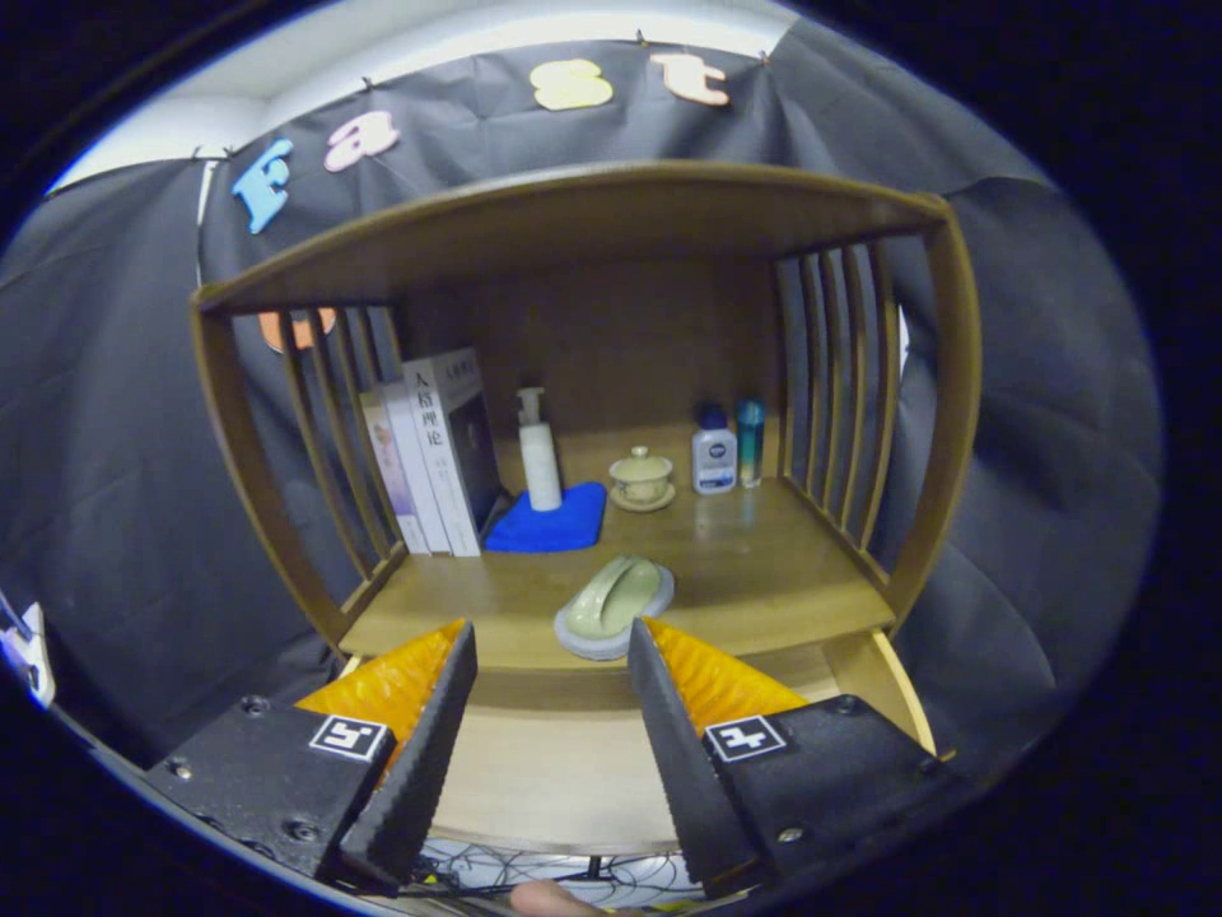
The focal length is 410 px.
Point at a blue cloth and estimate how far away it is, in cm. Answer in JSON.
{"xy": [564, 530], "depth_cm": 49.9}
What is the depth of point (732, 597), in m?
0.350
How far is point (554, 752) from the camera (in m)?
0.311
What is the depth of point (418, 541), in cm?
50.0
